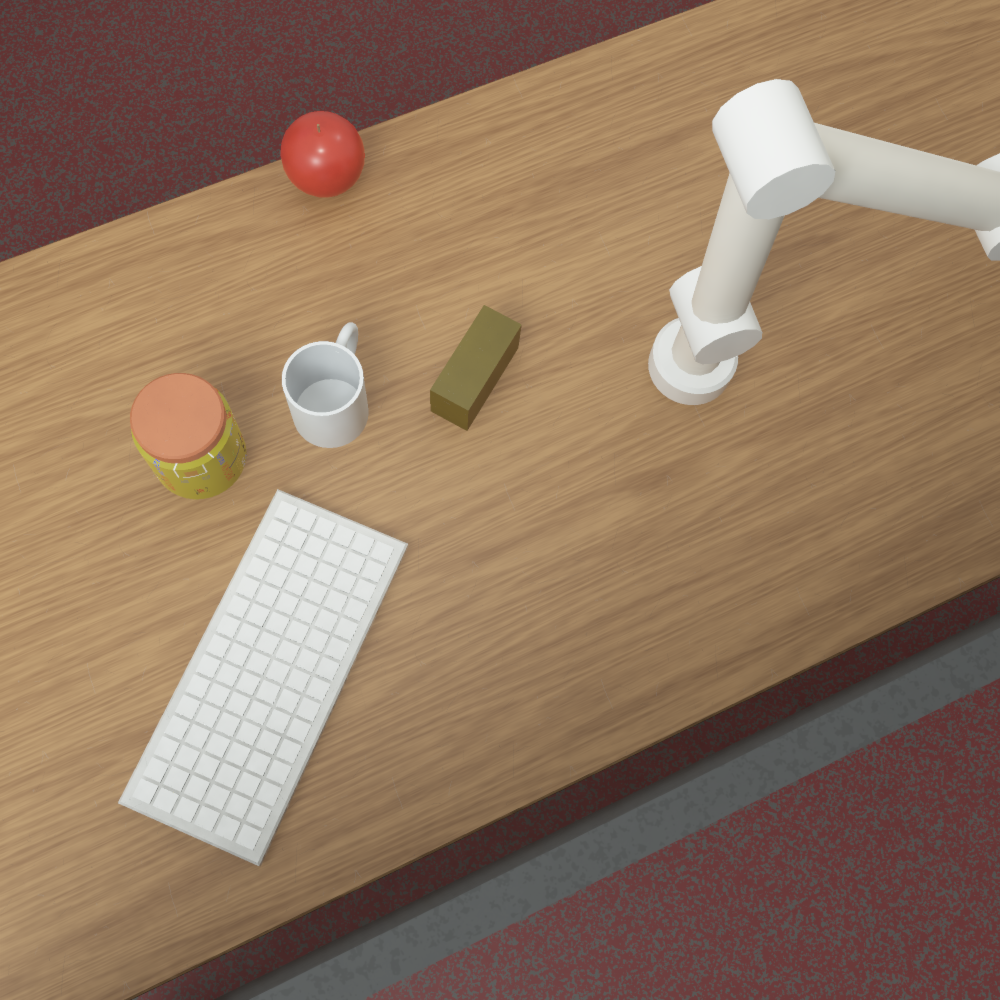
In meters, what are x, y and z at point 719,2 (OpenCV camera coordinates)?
(0.239, -0.541, 1.275)

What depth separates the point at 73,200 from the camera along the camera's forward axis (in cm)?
186.1

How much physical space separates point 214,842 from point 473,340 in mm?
492

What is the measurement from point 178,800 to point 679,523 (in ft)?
1.653

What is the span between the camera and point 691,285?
3.314 feet

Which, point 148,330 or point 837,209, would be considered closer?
point 148,330

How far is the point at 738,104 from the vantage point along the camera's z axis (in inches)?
30.46

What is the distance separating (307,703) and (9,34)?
149.0 cm

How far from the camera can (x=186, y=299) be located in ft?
3.725

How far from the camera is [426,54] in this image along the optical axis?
1979 mm

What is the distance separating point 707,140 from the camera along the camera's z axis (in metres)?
1.220

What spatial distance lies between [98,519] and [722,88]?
772 millimetres

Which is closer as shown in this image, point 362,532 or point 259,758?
point 259,758

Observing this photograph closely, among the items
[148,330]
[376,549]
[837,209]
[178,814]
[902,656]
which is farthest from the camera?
[902,656]

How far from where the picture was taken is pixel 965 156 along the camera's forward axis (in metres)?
1.229

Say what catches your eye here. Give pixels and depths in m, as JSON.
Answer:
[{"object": "jar", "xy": [188, 435], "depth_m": 0.981}, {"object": "keyboard", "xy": [265, 678], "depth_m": 1.013}]

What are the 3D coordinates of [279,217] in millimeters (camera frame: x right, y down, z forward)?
(-220, -281, 1168)

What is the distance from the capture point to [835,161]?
79.6 centimetres
